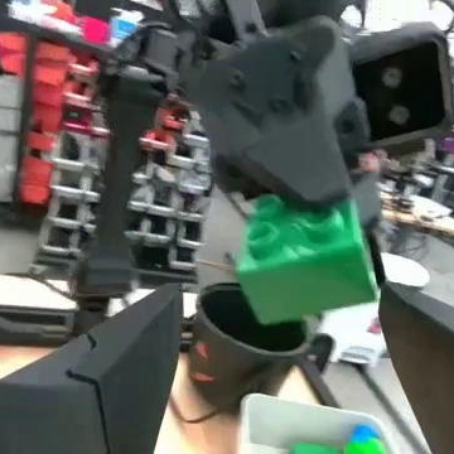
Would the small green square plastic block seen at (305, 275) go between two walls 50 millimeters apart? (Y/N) Y
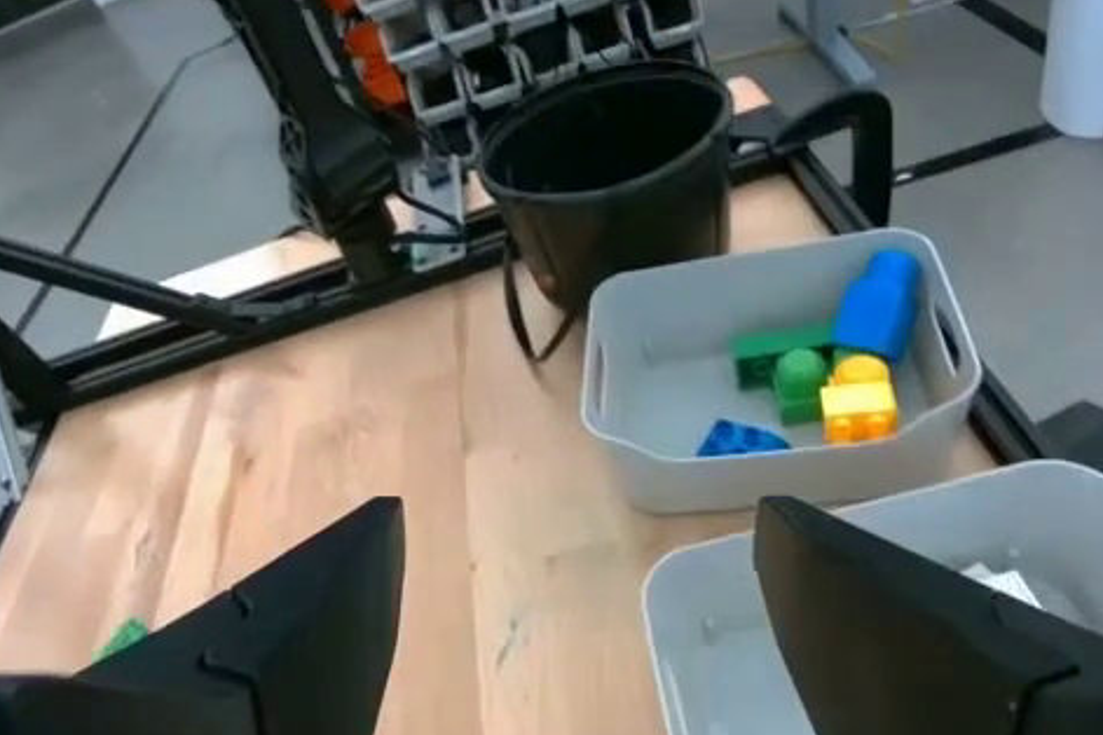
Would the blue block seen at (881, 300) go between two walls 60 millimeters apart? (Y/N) Y
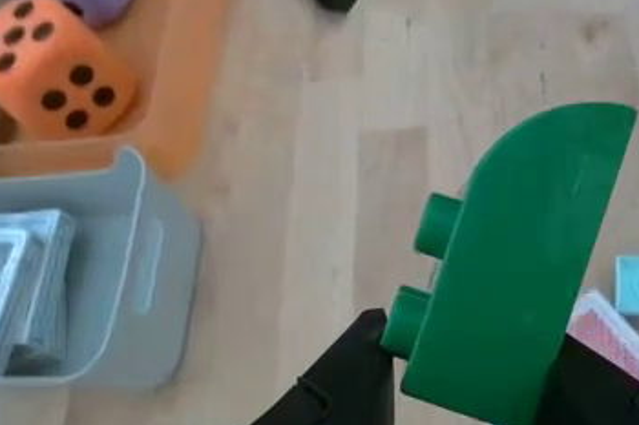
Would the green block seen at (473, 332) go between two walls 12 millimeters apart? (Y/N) N
